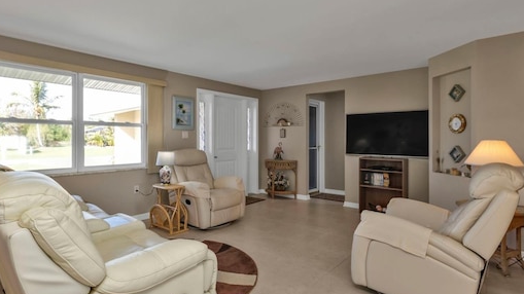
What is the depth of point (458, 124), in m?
3.631
